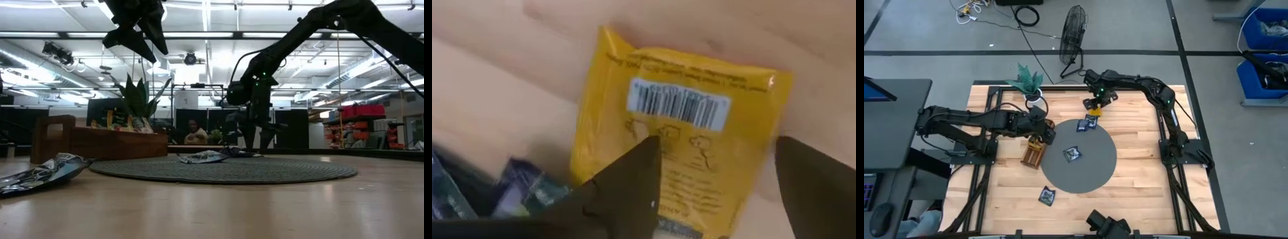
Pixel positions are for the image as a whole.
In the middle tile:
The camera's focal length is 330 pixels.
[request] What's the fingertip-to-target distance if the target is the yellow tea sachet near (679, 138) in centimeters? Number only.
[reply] 1.5
